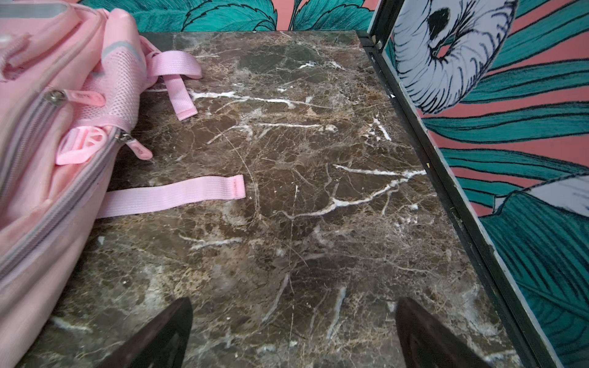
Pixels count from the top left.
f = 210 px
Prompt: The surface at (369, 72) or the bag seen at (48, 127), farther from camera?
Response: the surface at (369, 72)

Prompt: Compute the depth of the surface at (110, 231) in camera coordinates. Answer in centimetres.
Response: 19.7 centimetres

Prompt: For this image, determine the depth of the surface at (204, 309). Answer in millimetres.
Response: 176 millimetres

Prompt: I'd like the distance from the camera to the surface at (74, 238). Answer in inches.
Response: 6.3 inches

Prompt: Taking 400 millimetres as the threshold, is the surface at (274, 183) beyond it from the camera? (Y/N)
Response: N

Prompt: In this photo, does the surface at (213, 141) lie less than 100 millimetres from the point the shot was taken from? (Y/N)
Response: N

